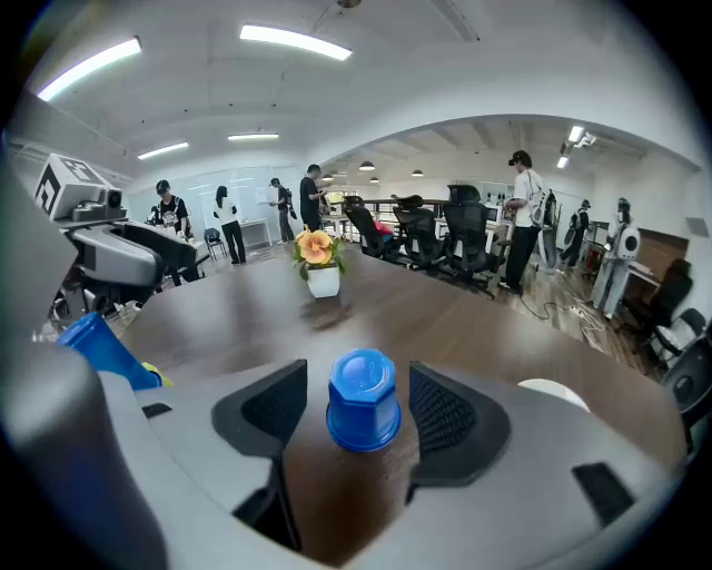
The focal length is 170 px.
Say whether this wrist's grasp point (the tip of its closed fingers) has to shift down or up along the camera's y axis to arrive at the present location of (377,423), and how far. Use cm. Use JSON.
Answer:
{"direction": "down", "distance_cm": 5.2}

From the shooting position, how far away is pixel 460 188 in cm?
115.7

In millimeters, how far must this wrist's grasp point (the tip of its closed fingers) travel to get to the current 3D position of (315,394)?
102

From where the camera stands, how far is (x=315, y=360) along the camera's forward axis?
0.208m

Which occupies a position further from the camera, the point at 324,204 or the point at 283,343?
the point at 324,204

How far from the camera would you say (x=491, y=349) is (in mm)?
198

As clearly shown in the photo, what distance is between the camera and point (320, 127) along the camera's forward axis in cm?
330.3

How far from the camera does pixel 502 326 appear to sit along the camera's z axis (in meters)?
0.235

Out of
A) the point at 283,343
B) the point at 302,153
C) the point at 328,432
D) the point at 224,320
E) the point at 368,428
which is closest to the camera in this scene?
the point at 368,428

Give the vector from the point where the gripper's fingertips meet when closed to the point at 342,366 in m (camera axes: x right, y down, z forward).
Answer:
(-0.004, 0.010, 0.009)

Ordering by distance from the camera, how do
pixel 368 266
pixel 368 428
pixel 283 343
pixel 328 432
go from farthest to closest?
pixel 368 266 > pixel 283 343 > pixel 328 432 > pixel 368 428

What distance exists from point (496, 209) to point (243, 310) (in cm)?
241.3

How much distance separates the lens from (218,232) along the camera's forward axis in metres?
3.599

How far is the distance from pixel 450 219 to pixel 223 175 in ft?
17.725

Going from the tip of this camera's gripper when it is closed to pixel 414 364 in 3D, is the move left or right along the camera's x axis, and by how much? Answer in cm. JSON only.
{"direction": "right", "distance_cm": 3.8}

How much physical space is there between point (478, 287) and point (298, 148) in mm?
5657

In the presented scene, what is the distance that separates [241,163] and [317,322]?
18.318ft

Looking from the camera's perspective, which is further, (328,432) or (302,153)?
(302,153)

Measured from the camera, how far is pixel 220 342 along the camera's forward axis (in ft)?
0.750

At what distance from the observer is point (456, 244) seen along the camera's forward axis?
146.9cm

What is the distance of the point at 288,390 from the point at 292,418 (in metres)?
0.018

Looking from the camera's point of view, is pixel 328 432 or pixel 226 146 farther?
pixel 226 146

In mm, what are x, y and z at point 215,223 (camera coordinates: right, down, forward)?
(-3835, -1584, 3596)

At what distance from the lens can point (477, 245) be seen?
1314 mm

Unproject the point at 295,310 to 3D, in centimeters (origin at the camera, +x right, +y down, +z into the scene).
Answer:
(-12.1, 5.6, 31.6)

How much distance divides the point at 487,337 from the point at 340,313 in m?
0.253

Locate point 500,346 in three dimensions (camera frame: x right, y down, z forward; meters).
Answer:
(0.215, 0.098, 0.198)
